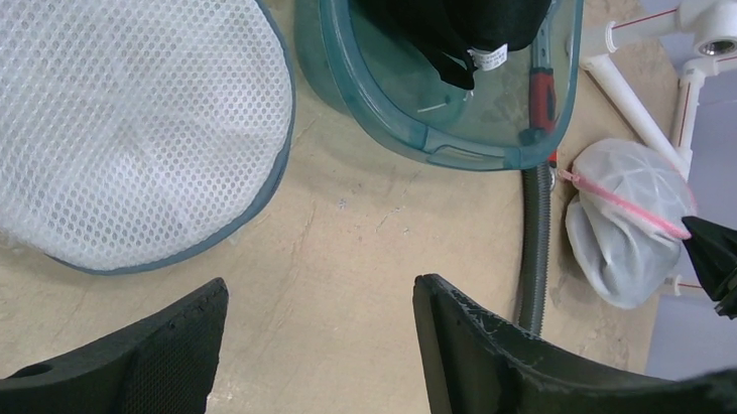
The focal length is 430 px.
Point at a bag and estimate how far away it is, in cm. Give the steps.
Position in the image: (633, 202)
Edges: (573, 164), (672, 268)
Size in pixels = √((672 - 573)² + (268 - 164)²) = 144 px
Physical size ≈ 15.5 cm
Depth = focal length · physical size / size in pixels = 430 · 15.5 / 144 = 46.3 cm
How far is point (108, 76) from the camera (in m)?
0.192
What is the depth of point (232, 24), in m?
0.213
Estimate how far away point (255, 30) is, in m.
0.219
